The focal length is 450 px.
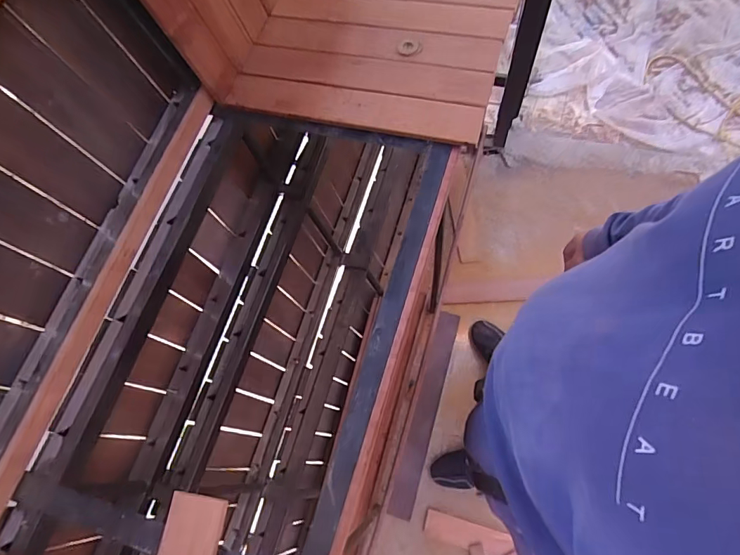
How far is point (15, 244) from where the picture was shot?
54.5 centimetres

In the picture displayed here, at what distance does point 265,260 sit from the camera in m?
0.91

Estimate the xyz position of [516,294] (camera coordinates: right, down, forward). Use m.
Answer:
(0.452, 0.053, 1.405)

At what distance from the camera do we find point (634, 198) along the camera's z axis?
1.54 metres

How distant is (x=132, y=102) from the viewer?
0.66 meters

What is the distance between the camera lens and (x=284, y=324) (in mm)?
1070

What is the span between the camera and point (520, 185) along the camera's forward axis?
1.56 m

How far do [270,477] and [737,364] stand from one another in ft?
3.30

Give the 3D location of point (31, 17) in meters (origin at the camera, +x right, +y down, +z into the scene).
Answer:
(-0.389, -0.297, 0.509)

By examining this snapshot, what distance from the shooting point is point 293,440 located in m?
1.08

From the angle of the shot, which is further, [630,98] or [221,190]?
[630,98]

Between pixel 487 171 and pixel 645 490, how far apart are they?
57.03 inches

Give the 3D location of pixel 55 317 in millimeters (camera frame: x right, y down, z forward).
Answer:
(-425, 54, 600)

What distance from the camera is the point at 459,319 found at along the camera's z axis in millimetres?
1389

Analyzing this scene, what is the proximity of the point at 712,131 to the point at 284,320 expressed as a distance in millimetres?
1644

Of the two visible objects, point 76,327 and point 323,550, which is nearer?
point 323,550

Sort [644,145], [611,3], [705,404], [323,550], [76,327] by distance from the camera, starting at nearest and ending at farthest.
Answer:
1. [705,404]
2. [323,550]
3. [76,327]
4. [644,145]
5. [611,3]

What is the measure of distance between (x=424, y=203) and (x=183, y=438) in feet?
1.93

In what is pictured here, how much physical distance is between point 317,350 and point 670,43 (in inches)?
72.97

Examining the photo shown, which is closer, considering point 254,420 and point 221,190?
point 221,190

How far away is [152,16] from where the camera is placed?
597mm

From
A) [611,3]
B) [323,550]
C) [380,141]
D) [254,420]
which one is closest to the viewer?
[323,550]

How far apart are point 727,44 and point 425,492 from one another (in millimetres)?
2031
